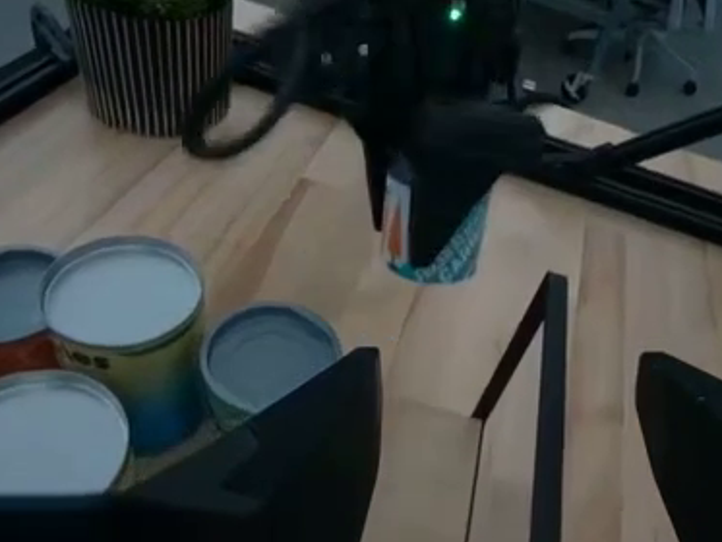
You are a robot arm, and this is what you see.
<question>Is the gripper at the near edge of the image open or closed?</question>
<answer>The gripper at the near edge is open.</answer>
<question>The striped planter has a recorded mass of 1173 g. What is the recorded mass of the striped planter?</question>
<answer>1173 g</answer>
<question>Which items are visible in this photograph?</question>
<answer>Several cans, a striped planter, black gripper parts, a black angular frame and some chair bases are visible.</answer>
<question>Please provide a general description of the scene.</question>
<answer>The view looks down on a light wooden surface, with a group of cans at the left and a striped planter behind them. A dark robotic gripper in the background holds another can above the surface, while the black fingers of a nearer gripper extend into the foreground. The wheeled bases of chairs can be seen on the floor beyond.</answer>
<question>Could you estimate how far the table at pixel (x=428, y=339) is from the camera?</question>
<answer>about 19.4 in</answer>
